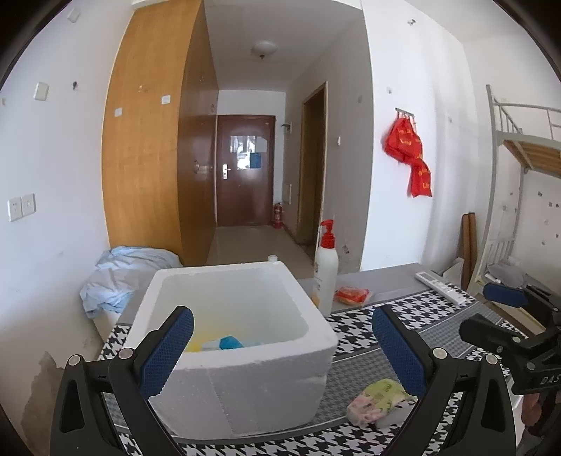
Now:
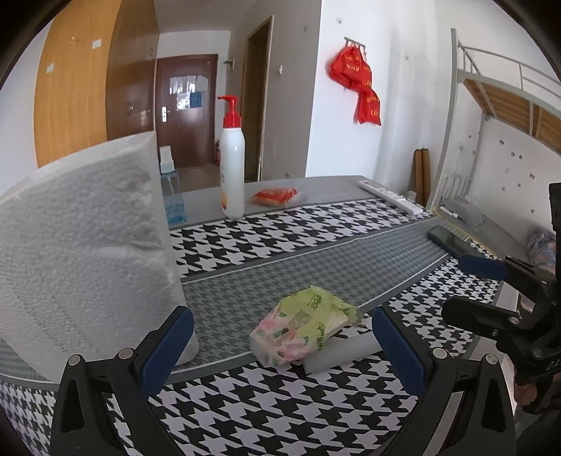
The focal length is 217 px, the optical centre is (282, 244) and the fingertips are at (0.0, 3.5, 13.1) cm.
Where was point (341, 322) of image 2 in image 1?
[401, 399]
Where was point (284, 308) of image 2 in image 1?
[368, 391]
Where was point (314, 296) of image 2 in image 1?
[387, 384]
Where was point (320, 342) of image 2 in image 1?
[388, 410]
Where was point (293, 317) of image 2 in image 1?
[373, 397]
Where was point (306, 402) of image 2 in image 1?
[375, 444]
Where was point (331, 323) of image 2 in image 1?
[395, 400]
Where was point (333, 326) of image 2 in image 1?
[396, 401]
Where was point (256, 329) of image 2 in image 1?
[351, 403]
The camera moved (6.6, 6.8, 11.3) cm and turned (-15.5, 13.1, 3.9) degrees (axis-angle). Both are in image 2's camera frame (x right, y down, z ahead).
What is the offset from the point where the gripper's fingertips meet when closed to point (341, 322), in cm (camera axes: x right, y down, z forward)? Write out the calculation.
Same point in image 1: (401, 399)
Lens distortion: too large to triangulate
Depth ≈ 16.5 cm
Right of the camera ≈ 4.9 cm
Down from the camera ≈ 6.5 cm
Offset = (right, down, depth) − fingertips = (4.9, 6.5, 16.5) − (0.0, 3.5, 13.1) = (4.9, 3.0, 3.4) cm
Between the fingers? no
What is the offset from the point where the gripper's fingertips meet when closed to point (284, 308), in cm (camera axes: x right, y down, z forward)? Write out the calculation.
Same point in image 1: (368, 391)
Lens distortion: too large to triangulate
Depth ≈ 17.5 cm
Right of the camera ≈ 0.2 cm
Down from the camera ≈ 5.4 cm
Offset = (right, down, depth) − fingertips = (0.2, 5.4, 17.5) − (0.0, 3.5, 13.1) = (0.2, 1.9, 4.4) cm
Between the fingers? no
